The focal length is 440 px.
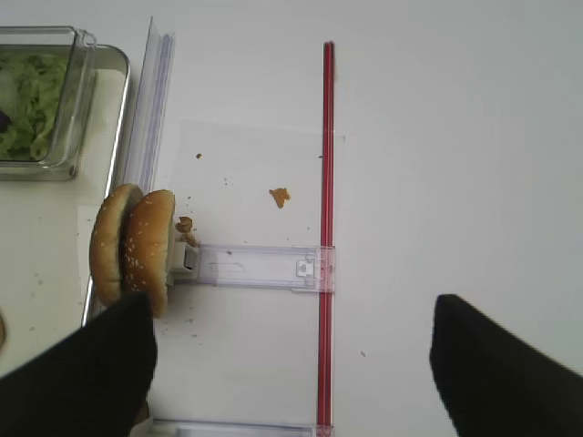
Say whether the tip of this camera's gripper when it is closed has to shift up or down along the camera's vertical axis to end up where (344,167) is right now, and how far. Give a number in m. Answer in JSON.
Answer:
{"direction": "up", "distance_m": 0.067}

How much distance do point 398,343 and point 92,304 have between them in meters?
0.24

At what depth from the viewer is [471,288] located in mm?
365

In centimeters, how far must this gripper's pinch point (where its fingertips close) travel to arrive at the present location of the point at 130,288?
21.3

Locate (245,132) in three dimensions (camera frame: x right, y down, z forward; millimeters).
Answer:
(-46, -68, 417)

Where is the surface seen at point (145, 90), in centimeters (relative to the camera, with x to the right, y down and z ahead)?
(-14.4, -11.1, 43.3)

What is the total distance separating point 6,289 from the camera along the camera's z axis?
0.37 meters

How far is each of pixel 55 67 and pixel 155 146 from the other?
0.387 ft

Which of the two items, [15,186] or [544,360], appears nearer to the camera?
[544,360]

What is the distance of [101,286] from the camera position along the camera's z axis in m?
0.29

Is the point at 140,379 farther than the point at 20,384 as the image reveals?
Yes

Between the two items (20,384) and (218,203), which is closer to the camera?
(20,384)

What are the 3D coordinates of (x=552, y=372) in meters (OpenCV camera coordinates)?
(0.046, 0.030, 0.079)

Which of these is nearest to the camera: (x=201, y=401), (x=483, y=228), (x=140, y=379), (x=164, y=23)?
(x=140, y=379)

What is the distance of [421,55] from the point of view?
44.1 cm

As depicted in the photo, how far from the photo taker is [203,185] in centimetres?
40.0

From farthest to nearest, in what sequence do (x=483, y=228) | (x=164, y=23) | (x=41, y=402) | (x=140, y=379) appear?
(x=164, y=23)
(x=483, y=228)
(x=140, y=379)
(x=41, y=402)

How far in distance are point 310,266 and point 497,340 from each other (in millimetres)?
285

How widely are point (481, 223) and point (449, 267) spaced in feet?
0.16

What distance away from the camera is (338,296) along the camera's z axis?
1.199 ft

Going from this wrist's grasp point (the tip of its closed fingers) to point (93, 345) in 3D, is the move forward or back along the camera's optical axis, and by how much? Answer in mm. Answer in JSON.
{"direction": "back", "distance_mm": 31}

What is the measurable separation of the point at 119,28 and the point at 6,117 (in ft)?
0.46

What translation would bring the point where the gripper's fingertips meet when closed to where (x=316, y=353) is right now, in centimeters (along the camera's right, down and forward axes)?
(1.8, 8.5, 23.3)

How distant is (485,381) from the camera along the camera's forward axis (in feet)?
0.29

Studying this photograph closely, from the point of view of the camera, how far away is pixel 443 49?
1.452ft

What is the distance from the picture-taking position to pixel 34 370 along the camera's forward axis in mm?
80

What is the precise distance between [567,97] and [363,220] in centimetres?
23.0
